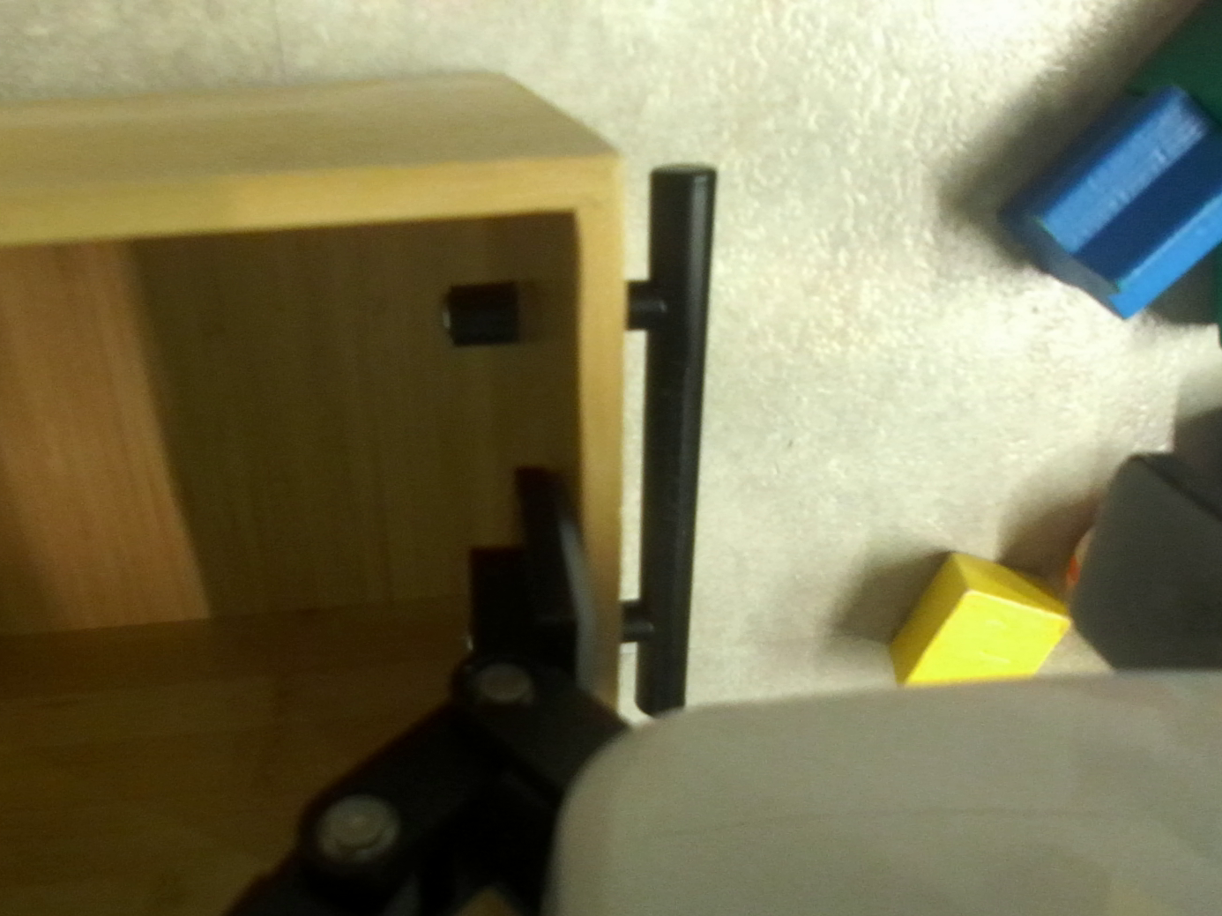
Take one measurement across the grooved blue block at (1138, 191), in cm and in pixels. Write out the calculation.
Actual size ≈ 4.1 cm
Edge pixels: (1087, 135), (1200, 259)
Apparent size = √((1200 − 1087)² + (259 − 135)²) = 168 px
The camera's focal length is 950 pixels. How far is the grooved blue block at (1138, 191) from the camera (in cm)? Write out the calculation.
Depth = focal length × actual size ÷ apparent size = 950 × 4.1 ÷ 168 = 23.2 cm
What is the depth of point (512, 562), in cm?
13.4
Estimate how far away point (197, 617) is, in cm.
29.3
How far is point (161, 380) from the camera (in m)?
0.258
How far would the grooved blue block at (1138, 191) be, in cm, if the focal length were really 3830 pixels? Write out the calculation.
Depth = focal length × actual size ÷ apparent size = 3830 × 4.1 ÷ 168 = 93.5 cm
